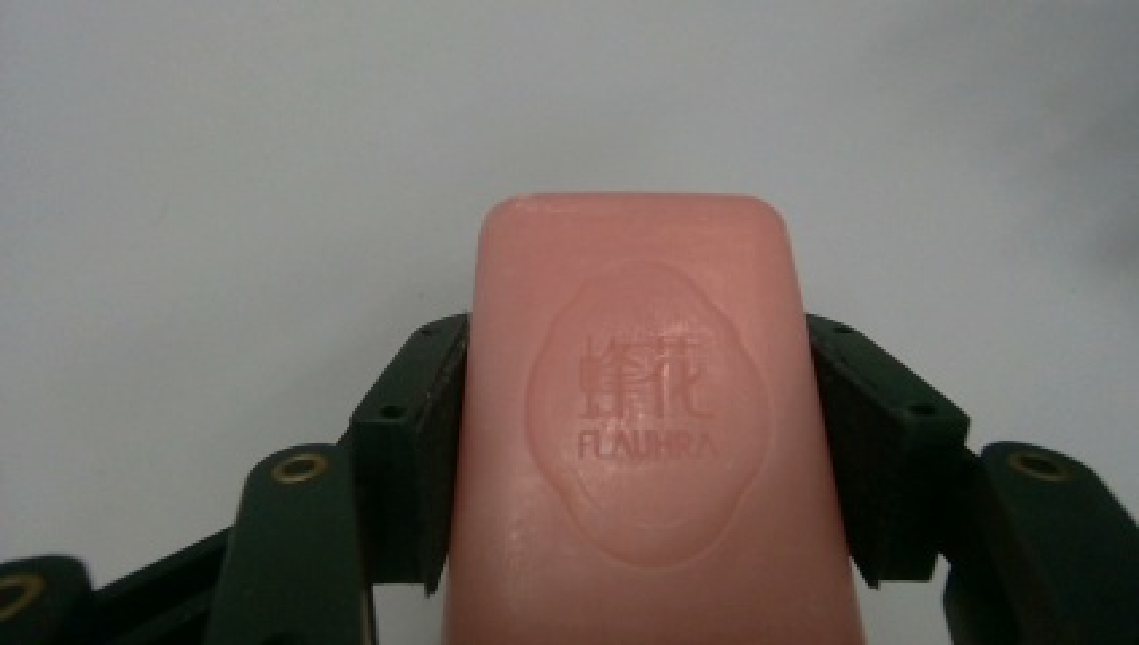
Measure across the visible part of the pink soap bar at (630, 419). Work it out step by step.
Actual size ≈ 4.5 cm
Endpoints: (463, 419), (820, 419)
Size in the image = 820 - 463 = 357 px
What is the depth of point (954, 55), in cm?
20.1
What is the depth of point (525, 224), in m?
0.080
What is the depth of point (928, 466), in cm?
6.4
